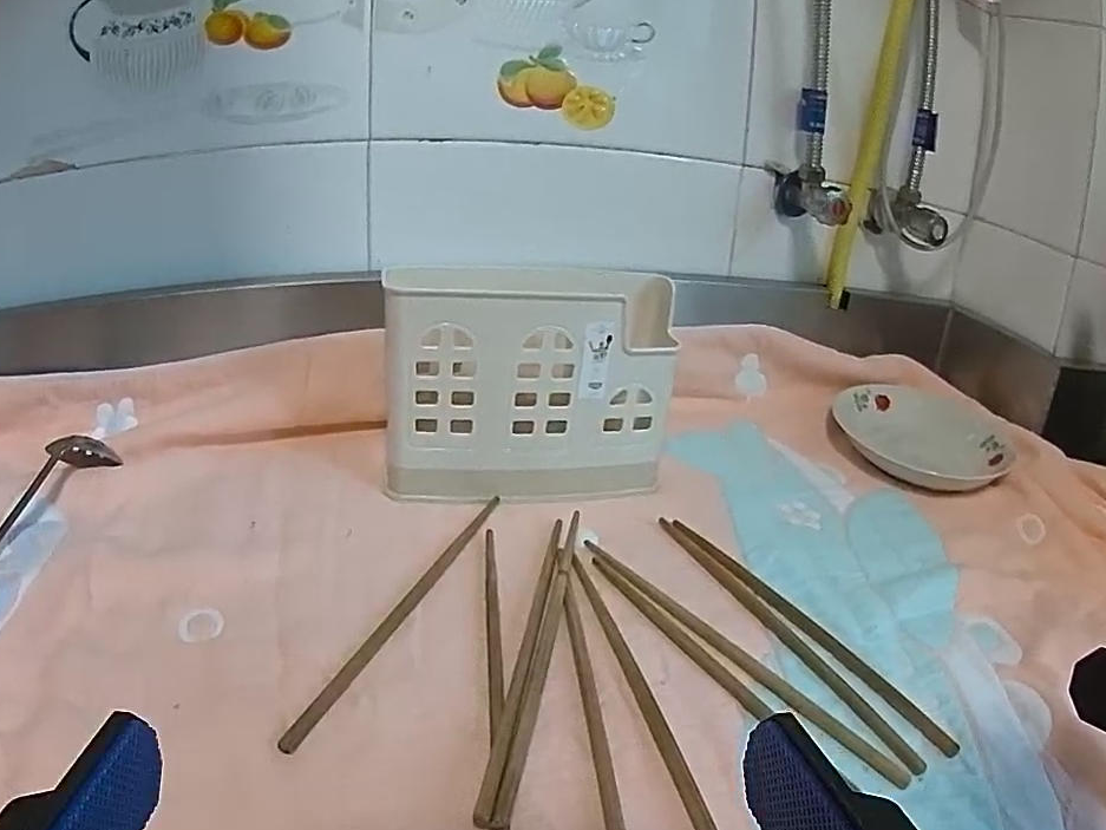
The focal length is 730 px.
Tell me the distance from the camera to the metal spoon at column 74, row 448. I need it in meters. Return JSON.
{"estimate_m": 0.459}
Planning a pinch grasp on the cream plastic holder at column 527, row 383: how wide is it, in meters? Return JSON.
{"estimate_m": 0.187}
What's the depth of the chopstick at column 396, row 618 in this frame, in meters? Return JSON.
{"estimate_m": 0.376}
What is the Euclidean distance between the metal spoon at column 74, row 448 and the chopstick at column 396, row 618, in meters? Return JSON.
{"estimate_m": 0.269}
